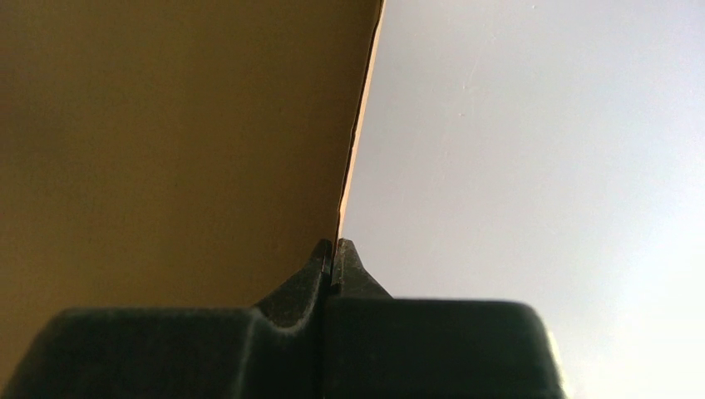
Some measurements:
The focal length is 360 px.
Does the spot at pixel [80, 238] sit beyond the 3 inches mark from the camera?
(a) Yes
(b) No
a
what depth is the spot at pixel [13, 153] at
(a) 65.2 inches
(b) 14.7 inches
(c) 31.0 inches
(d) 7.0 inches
d
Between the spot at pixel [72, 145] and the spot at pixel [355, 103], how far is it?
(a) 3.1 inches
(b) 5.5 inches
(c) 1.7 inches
b
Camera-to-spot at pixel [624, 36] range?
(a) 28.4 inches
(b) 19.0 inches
b
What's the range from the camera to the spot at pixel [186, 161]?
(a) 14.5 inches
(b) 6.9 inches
b
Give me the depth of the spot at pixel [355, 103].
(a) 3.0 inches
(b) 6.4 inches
b
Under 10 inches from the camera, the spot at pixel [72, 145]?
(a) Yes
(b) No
a
